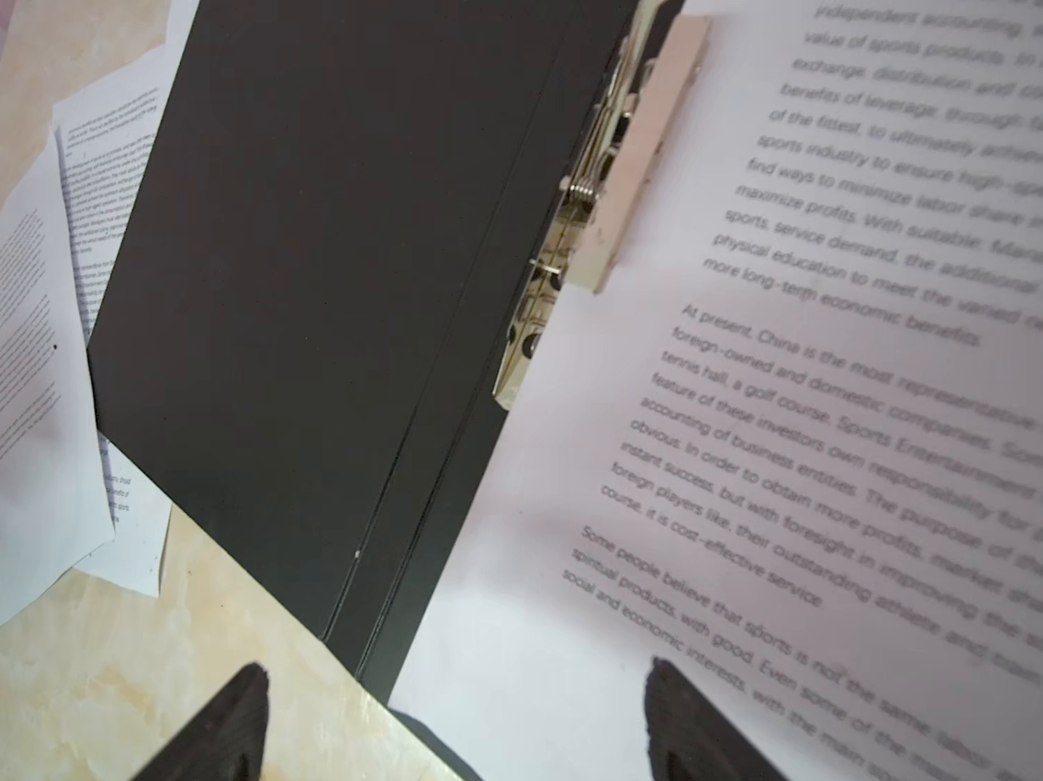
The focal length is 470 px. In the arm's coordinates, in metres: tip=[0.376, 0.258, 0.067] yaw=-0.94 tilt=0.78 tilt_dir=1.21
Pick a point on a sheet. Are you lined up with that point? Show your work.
Sheet: at (804, 491)
Going straight down, the gripper lands at: (530, 628)
Gap right in the picture ~ 0.070 m
Gap up in the picture ~ 0.036 m
Picture right, in the arm's axes = (cos(yaw), sin(yaw)) = (cos(-0.94), sin(-0.94)) = (0.590, -0.808)
Picture up, in the arm's axes = (-sin(yaw), cos(yaw)) = (0.808, 0.590)
Move = gap right * picture right + gap up * picture up = 0.070 * (0.590, -0.808) + 0.036 * (0.808, 0.590) = (0.070, -0.035) m
Target = tip + move = (0.376, 0.258) + (0.070, -0.035) = (0.446, 0.223) m
Distance to move = sqrt(0.070**2 + (-0.035)**2) = 0.078 m
Lined up (within 0.02 m)? 0.078 >= 0.02, so no
